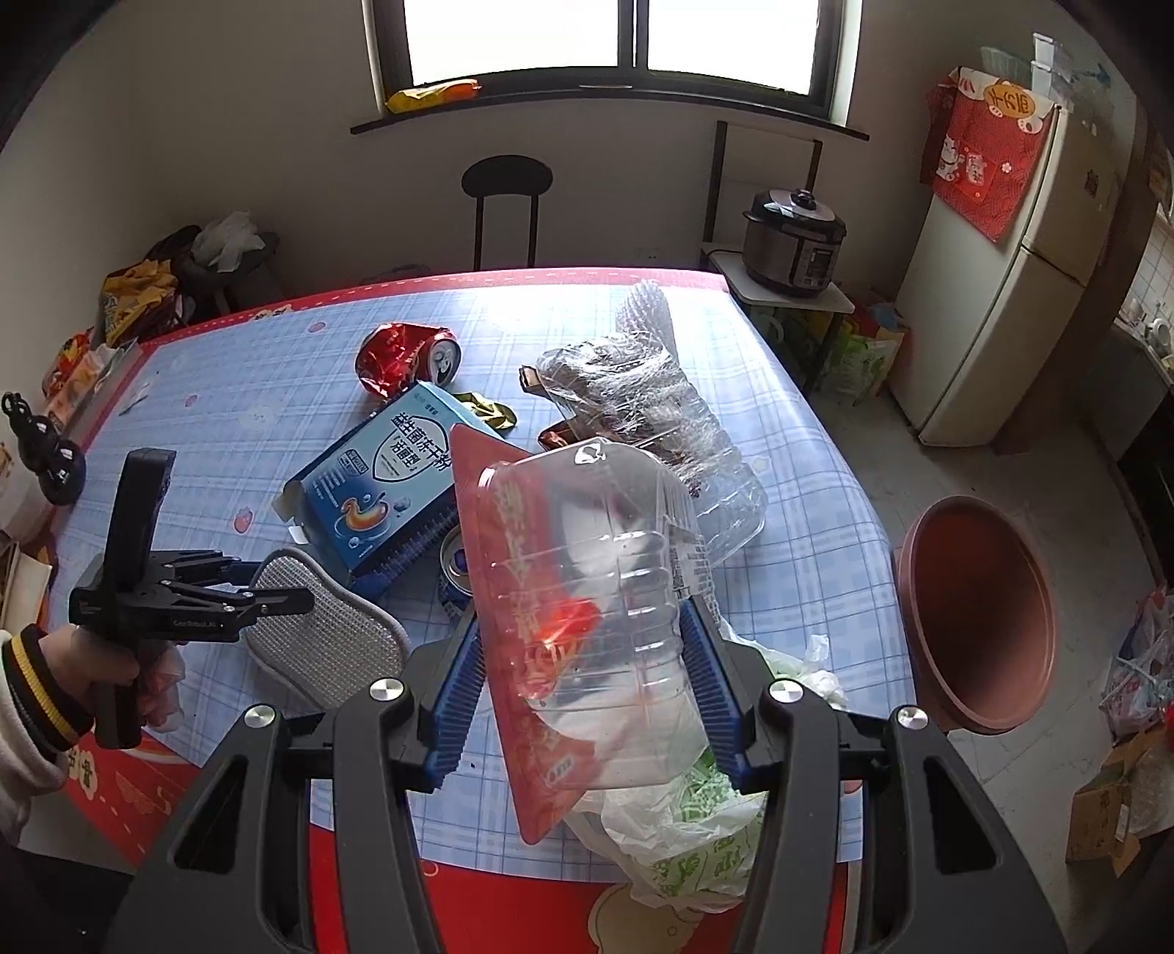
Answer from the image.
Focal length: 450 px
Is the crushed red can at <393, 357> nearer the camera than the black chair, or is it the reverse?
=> the crushed red can
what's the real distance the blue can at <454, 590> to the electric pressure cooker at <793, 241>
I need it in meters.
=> 1.134 m
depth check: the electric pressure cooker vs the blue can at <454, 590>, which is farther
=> the electric pressure cooker
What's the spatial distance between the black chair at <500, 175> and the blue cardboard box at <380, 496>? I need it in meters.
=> 1.018 m
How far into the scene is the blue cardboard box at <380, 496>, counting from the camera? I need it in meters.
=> 0.298 m
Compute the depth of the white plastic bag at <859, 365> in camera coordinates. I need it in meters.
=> 1.306 m
